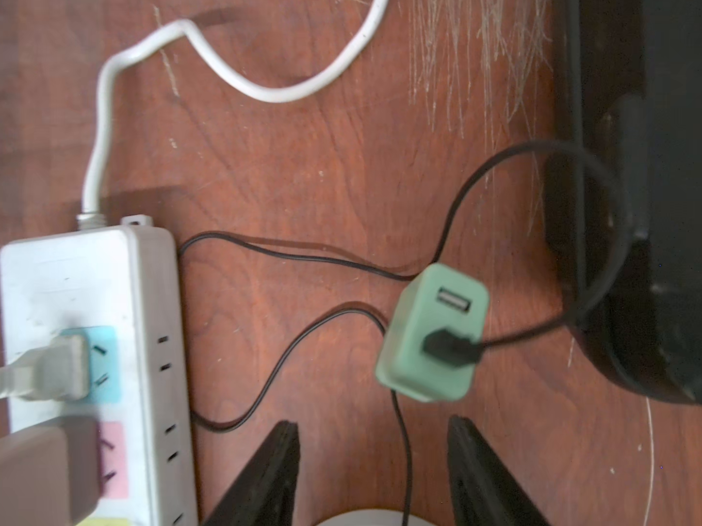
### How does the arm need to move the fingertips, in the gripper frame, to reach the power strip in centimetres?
13.6 cm left, 1.0 cm up and 6.8 cm forward from the fingertips.

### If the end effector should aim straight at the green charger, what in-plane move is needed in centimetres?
Adjust 1.4 cm right and 2.1 cm up.

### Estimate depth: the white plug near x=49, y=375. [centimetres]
Depth: 14.0 cm.

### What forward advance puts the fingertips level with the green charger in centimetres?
About 1.2 cm, forward only.

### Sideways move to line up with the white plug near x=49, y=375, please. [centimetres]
Roughly 14.3 cm left.

